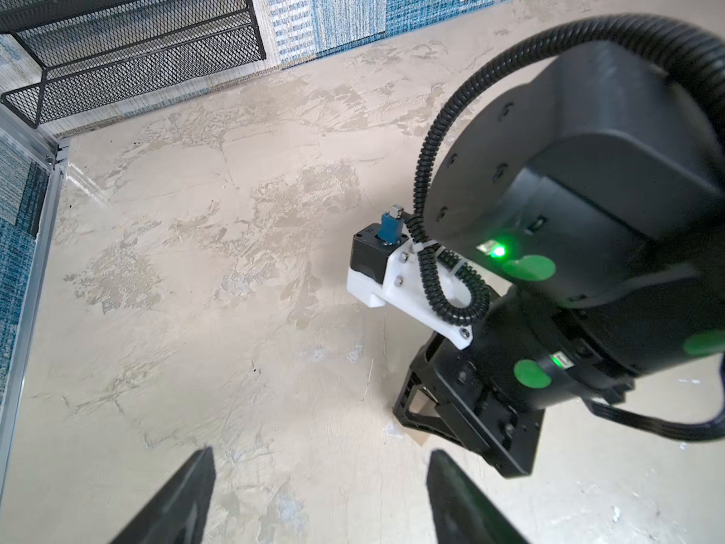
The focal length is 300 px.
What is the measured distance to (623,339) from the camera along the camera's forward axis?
0.447 ft

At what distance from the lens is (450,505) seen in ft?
0.282

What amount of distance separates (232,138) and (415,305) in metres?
0.393

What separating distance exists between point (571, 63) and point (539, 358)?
11.5 cm

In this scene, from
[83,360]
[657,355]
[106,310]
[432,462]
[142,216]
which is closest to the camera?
[432,462]

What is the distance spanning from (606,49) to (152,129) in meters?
0.569

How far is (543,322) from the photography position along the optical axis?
0.507ft

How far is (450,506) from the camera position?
3.39 inches

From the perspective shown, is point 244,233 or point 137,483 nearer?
point 137,483

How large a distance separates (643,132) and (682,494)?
1.043 feet

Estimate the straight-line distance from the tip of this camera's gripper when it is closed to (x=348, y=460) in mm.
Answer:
207

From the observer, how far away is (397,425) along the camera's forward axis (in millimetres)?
285

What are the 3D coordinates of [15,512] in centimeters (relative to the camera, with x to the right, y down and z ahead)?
(-32.1, 21.0, 24.6)

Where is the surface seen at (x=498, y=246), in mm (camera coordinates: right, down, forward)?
(43, -8, 106)

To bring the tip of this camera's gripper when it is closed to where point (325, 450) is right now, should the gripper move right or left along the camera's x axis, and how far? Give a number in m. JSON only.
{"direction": "left", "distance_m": 0.021}

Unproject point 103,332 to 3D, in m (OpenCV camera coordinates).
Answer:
(-0.297, 0.066, 0.315)

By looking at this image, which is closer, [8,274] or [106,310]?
[106,310]

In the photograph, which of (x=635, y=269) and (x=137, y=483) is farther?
(x=137, y=483)

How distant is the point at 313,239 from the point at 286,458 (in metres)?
0.213

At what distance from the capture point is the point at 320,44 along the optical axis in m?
0.524

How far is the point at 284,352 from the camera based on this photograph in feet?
1.013

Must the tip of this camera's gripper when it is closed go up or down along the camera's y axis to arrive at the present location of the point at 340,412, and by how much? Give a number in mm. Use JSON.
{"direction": "down", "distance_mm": 74}

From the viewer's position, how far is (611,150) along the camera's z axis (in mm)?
81

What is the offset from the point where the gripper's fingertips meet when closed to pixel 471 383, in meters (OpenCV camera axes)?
(0.071, 0.009, 0.083)

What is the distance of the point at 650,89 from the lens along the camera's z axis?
0.285 ft

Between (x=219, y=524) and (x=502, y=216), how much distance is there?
31.0 centimetres

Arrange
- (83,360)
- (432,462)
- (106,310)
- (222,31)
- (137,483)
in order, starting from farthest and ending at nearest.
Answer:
(222,31)
(106,310)
(83,360)
(137,483)
(432,462)
